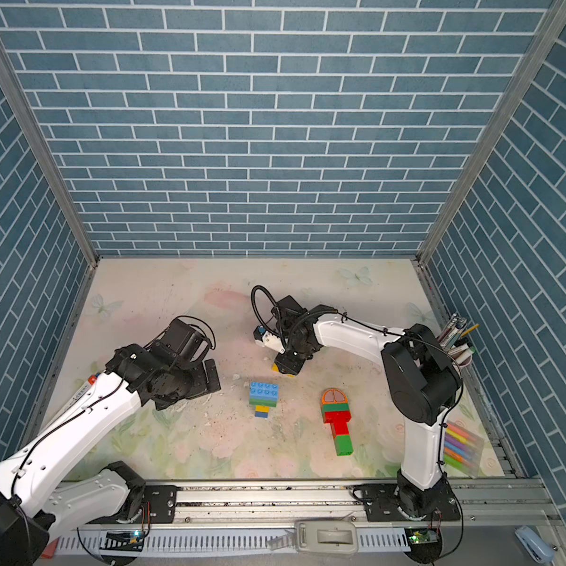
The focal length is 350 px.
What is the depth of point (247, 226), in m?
1.164
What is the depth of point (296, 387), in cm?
93.5
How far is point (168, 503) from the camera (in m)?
0.751
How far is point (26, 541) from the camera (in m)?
0.373
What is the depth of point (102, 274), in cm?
120.2
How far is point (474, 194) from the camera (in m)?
1.015
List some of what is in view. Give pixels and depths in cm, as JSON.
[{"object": "long green lego brick", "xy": [326, 408], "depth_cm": 89.4}, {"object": "orange round lego piece", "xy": [330, 395], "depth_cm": 88.6}, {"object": "small green lego brick", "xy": [344, 444], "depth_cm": 82.1}, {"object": "long red lego brick", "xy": [331, 416], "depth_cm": 86.0}, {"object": "small red lego brick", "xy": [342, 426], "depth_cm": 84.5}, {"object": "white slotted cable duct", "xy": [257, 540], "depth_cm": 71.7}]
